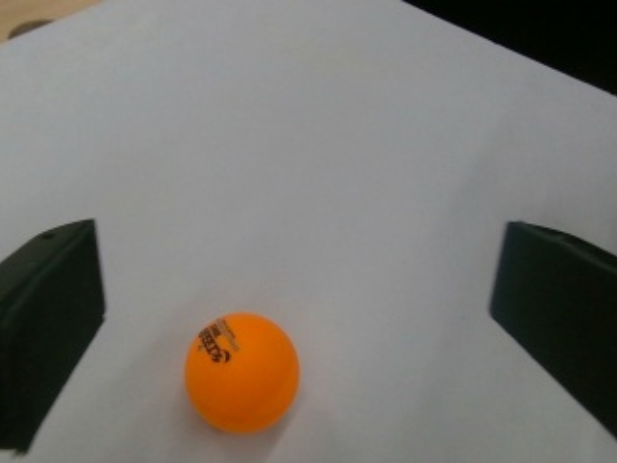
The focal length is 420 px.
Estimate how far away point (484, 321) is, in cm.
19.8
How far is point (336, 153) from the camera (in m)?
0.248
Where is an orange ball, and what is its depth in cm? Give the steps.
Location: (241, 357)
Edge pixels: (241, 313), (241, 431)
Size in pixels = 431 - 313 = 118 px
True size ≈ 3.7 cm
Depth = focal length × true size / size in pixels = 420 × 3.7 / 118 = 13.2 cm
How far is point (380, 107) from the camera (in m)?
0.280
